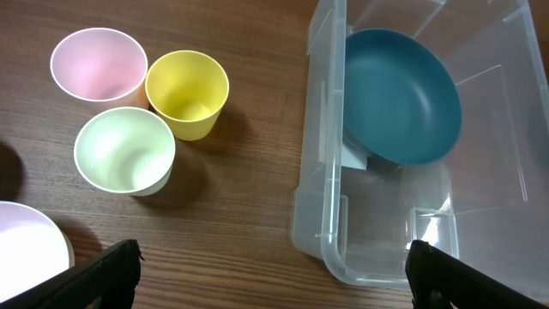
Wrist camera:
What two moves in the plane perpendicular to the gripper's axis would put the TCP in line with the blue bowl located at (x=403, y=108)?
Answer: Right: 19.0cm / down: 4.6cm.
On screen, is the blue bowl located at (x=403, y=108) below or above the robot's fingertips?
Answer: Above.
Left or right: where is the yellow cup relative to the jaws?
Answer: Left.
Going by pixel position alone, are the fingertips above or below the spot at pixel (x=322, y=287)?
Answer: Above.
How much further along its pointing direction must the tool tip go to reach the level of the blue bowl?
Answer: About 32.9cm.
